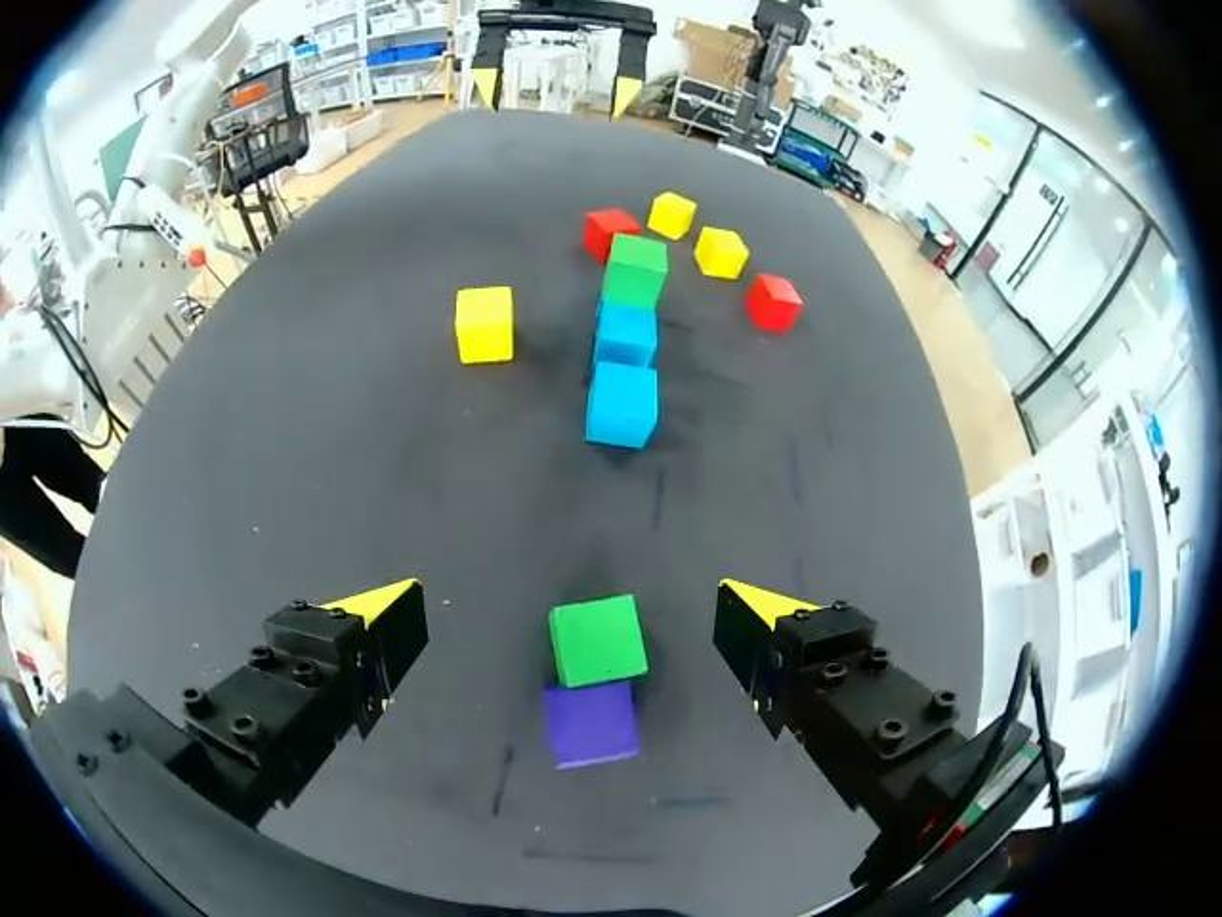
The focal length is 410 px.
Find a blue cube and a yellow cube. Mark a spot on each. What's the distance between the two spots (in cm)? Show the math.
Blue cube: at (621, 409), depth ≈ 18.2 cm
Yellow cube: at (485, 306), depth ≈ 20.2 cm
Gap across the image ≈ 9.0 cm
Depth gap = 20.2 - 18.2 = 2.0 cm
Total distance = sqrt(gap across the image^2 + depth gap^2) = sqrt(9.0^2 + 2.0^2) = 9.2 cm
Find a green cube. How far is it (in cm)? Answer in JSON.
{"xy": [596, 635], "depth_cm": 13.2}
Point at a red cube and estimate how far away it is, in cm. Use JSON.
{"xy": [774, 304], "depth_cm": 25.2}
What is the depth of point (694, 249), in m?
0.32
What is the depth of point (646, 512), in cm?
19.0
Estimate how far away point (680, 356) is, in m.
0.24
